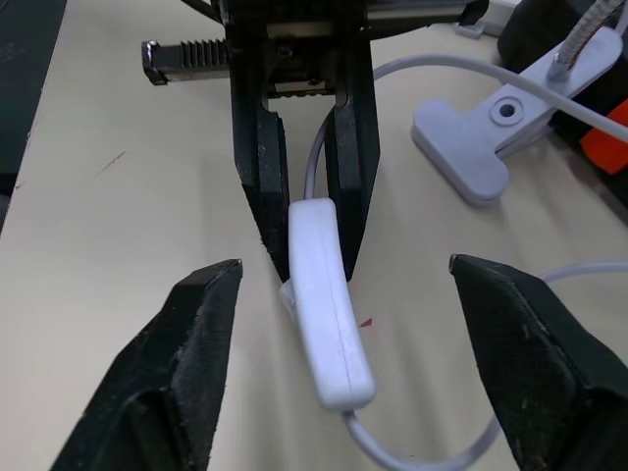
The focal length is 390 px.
Along the optical axis, point (339, 51) is offset behind point (532, 444) by 5.8 cm.
By my estimate, point (353, 373) is 8.4 cm from the camera.
The camera depth at point (208, 231) is 19.5 cm.
Along the camera's viewing axis, point (198, 287) is 7.8 cm out.
